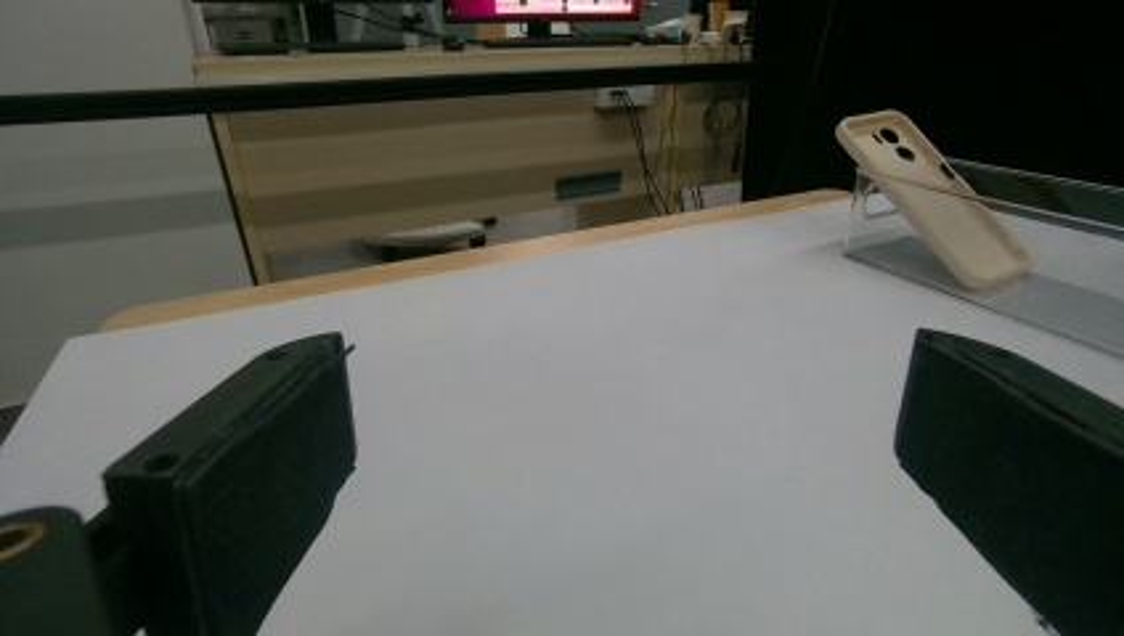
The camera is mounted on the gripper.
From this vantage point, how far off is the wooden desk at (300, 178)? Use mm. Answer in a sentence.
The distance between the lens and the wooden desk at (300, 178) is 1332 mm.
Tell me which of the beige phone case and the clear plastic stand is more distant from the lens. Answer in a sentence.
Of the beige phone case and the clear plastic stand, the camera is farther from the beige phone case.
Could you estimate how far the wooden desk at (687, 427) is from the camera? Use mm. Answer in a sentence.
The depth at the wooden desk at (687, 427) is 279 mm.
